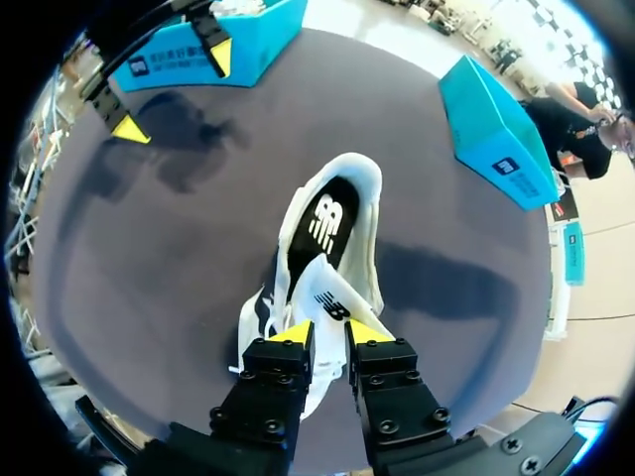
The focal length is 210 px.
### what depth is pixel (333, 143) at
28.1 centimetres

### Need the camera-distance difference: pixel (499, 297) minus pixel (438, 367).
6.3 centimetres

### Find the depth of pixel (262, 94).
26.4 centimetres

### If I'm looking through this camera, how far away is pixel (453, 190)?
33.3 centimetres

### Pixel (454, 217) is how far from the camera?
32.2 centimetres

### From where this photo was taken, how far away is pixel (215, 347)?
20.3 centimetres

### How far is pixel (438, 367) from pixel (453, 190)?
31.6 centimetres

